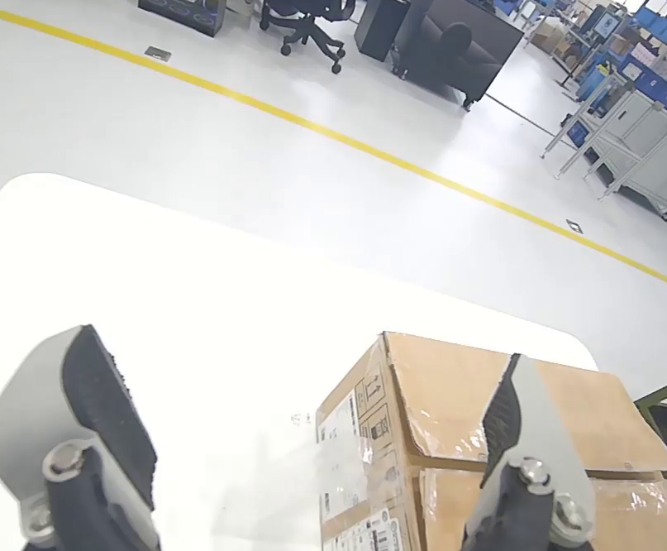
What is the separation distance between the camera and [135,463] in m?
0.09

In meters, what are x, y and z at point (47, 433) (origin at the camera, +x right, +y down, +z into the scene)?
(-0.062, 0.033, 0.076)

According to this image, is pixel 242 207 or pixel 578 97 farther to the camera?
pixel 578 97

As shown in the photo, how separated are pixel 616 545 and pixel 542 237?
265.5 cm

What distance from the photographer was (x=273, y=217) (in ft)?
5.45

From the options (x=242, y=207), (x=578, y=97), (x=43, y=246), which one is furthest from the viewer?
(x=578, y=97)

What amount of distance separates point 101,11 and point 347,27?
7.246 ft

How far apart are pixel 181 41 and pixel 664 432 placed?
2776 millimetres

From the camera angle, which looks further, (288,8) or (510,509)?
(288,8)

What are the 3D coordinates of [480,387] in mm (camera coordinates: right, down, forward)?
(129, 97, 341)

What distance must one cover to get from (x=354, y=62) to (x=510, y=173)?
1458 millimetres

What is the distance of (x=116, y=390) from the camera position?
0.10 meters

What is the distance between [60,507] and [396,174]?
2.40 metres

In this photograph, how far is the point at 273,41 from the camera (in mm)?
2866

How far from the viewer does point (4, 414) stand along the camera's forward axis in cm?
7.5

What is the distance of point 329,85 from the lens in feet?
9.09

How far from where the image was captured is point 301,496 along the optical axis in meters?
0.37

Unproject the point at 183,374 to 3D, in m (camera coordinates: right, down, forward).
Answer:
(-0.164, 0.106, 0.410)

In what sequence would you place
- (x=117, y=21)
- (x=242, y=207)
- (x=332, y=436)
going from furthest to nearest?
(x=117, y=21) > (x=242, y=207) > (x=332, y=436)

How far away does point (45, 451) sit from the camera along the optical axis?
0.07 metres

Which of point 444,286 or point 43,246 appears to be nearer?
point 43,246

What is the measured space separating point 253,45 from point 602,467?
2.97 metres

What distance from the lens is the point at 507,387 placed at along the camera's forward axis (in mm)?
110
